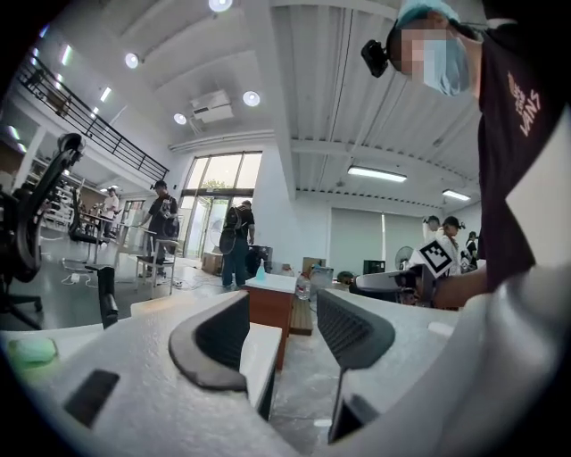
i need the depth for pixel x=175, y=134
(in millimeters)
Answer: 4496 millimeters
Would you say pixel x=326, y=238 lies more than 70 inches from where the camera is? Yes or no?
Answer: Yes
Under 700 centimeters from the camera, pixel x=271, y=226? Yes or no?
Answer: Yes
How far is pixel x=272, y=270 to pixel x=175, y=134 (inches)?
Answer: 287.3 inches
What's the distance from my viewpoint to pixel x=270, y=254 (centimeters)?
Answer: 325.1 centimeters
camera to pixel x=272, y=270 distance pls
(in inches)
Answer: 127.7 inches
